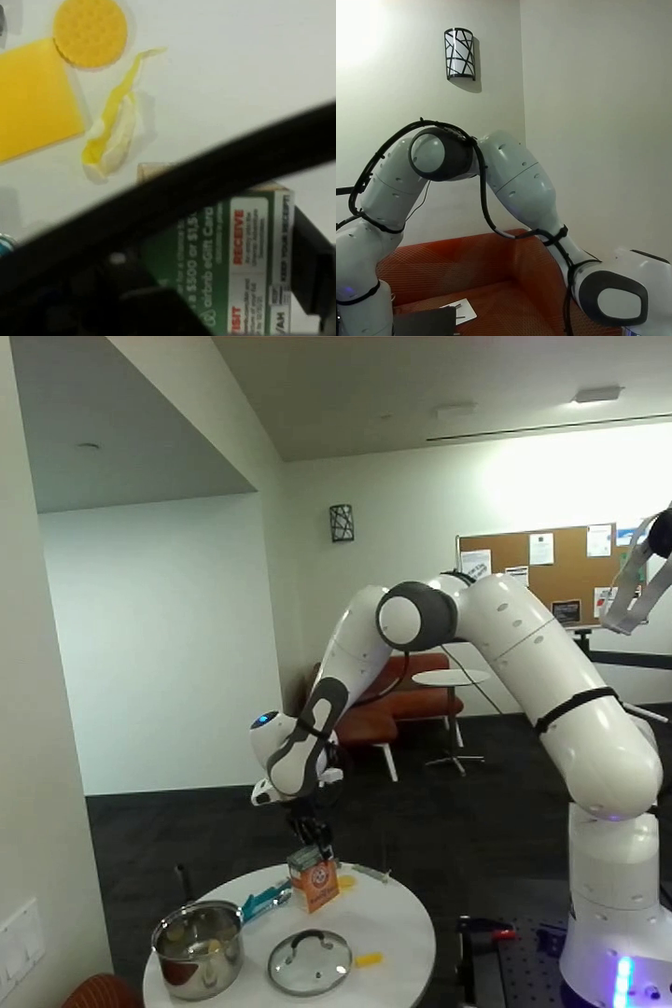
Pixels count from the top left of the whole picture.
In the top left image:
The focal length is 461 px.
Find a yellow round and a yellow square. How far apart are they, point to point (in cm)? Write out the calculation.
Yellow round: pixel (90, 29), depth ≈ 29.6 cm
Yellow square: pixel (23, 102), depth ≈ 29.6 cm
Offset across the image ≈ 6.3 cm
Depth offset = 29.6 - 29.6 = 0.0 cm
Straight-line distance = √(offset across the image² + depth offset²) = √(6.3² + 0.0²) = 6.3 cm
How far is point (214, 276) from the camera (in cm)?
14.9
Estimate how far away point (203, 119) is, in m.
0.306
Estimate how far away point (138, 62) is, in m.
0.302
